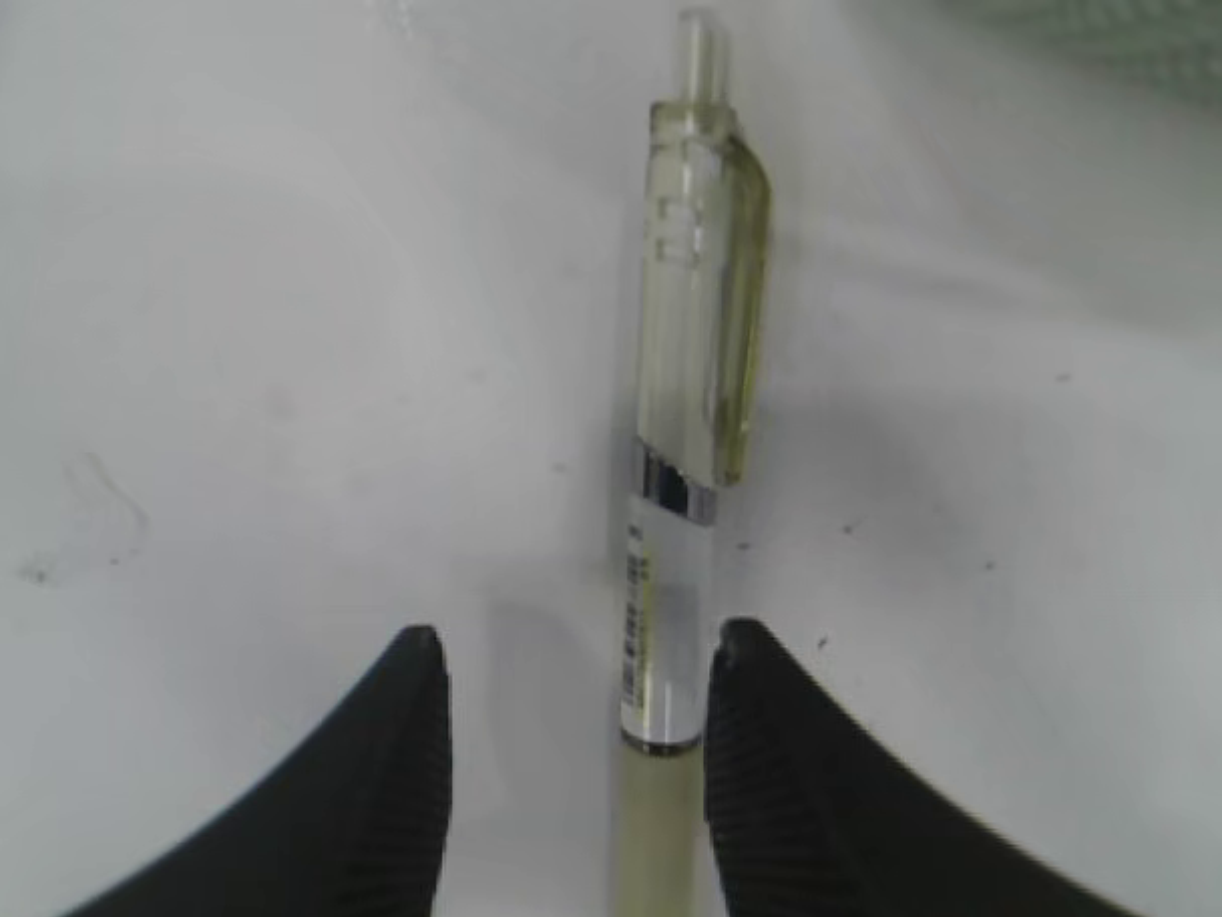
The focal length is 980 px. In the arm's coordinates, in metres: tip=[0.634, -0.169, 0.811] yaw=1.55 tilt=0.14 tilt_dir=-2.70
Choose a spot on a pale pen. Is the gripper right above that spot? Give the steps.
Pale pen: at (682, 465)
Spot straight below the gripper: (579, 577)
Error right in the image ≈ 0.014 m
Error up in the image ≈ 0.019 m
Image right, in the arm's axes = (cos(yaw), sin(yaw)) = (cos(1.55), sin(1.55)) = (0.021, 1.000)
Image up, in the arm's axes = (-sin(yaw), cos(yaw)) = (-1.000, 0.021)
Move = error right × image right + error up × image up = 0.014 × (0.021, 1.000) + 0.019 × (-1.000, 0.021) = (-0.019, 0.014) m
New position = tip + move = (0.634, -0.169) + (-0.019, 0.014) = (0.615, -0.155) m
Distance to move = √((-0.019)² + 0.014²) = 0.024 m
Lined up (within 0.02 m)? 0.024 ≥ 0.02, so no
